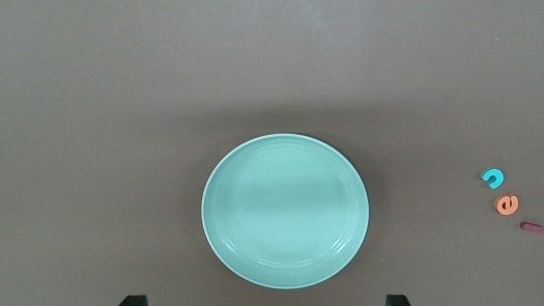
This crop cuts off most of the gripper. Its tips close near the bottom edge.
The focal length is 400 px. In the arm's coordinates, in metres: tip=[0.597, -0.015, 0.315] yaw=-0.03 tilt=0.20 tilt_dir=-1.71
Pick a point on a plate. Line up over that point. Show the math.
Plate: pixel (286, 201)
Where the gripper would land: (289, 128)
Gap right in the image ≈ -0.006 m
Gap up in the image ≈ -0.090 m
Image right, in the arm's axes = (cos(yaw), sin(yaw)) = (cos(-0.03), sin(-0.03)) = (1.000, -0.030)
Image up, in the arm's axes = (-sin(yaw), cos(yaw)) = (0.030, 1.000)
Move = gap right × image right + gap up × image up = -0.006 × (1.000, -0.030) + (-0.090) × (0.030, 1.000) = (-0.009, -0.090) m
Target = tip + move = (0.597, -0.015) + (-0.009, -0.090) = (0.588, -0.105) m
Length of the move = √((-0.009)² + (-0.090)²) = 0.090 m
Lined up before the move (within 0.02 m)? 0.090 ≥ 0.02, so no
